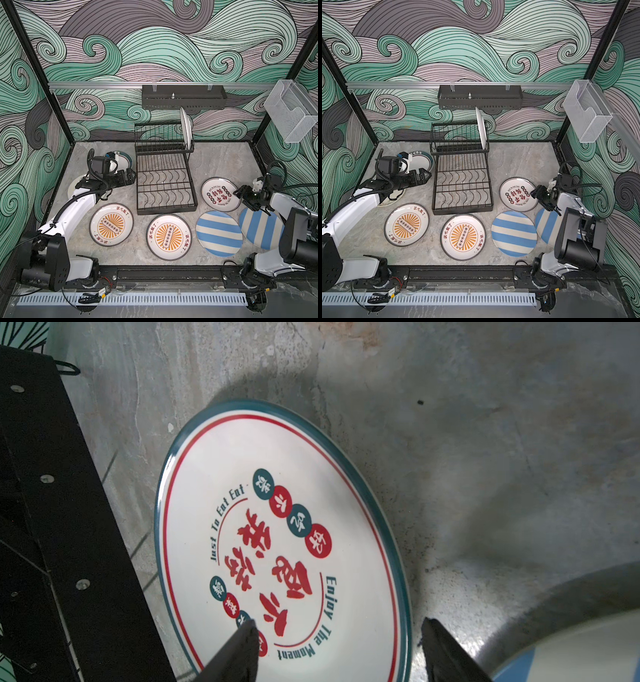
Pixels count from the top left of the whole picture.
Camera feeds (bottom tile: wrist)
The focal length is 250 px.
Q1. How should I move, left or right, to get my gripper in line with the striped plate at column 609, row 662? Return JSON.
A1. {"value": "right"}

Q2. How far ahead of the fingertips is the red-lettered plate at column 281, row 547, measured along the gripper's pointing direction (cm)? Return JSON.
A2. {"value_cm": 5.9}

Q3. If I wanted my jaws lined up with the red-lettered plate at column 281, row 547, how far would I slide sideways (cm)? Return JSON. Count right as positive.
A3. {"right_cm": -3.3}

